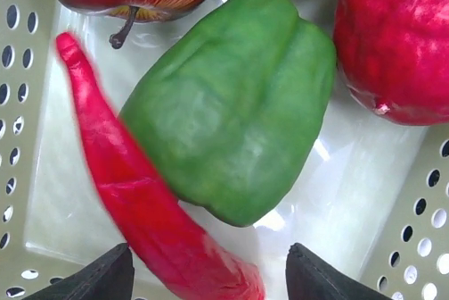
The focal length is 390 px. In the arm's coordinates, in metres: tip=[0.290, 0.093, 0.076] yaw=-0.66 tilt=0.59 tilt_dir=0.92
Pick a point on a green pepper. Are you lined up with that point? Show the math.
Green pepper: pixel (236, 107)
Going straight down, the gripper lands at: (193, 246)
Error right in the image ≈ 0.015 m
Error up in the image ≈ 0.052 m
Image right, in the arm's axes = (cos(yaw), sin(yaw)) = (cos(-0.66), sin(-0.66)) = (0.790, -0.613)
Image up, in the arm's axes = (-sin(yaw), cos(yaw)) = (0.613, 0.790)
Move = error right × image right + error up × image up = 0.015 × (0.790, -0.613) + 0.052 × (0.613, 0.790) = (0.044, 0.032) m
Goal = tip + move = (0.290, 0.093) + (0.044, 0.032) = (0.334, 0.125) m
Distance to move = √(0.044² + 0.032²) = 0.054 m
Lined up (within 0.02 m)? 0.054 ≥ 0.02, so no
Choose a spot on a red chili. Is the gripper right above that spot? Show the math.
Red chili: pixel (147, 205)
Going straight down, the gripper lands at: (193, 246)
Error right in the image ≈ -0.015 m
Error up in the image ≈ 0.020 m
Image right, in the arm's axes = (cos(yaw), sin(yaw)) = (cos(-0.66), sin(-0.66)) = (0.790, -0.613)
Image up, in the arm's axes = (-sin(yaw), cos(yaw)) = (0.613, 0.790)
Move = error right × image right + error up × image up = -0.015 × (0.790, -0.613) + 0.020 × (0.613, 0.790) = (0.000, 0.025) m
Goal = tip + move = (0.290, 0.093) + (0.000, 0.025) = (0.290, 0.118) m
Distance to move = √(0.000² + 0.025²) = 0.025 m
Lined up (within 0.02 m)? 0.025 ≥ 0.02, so no
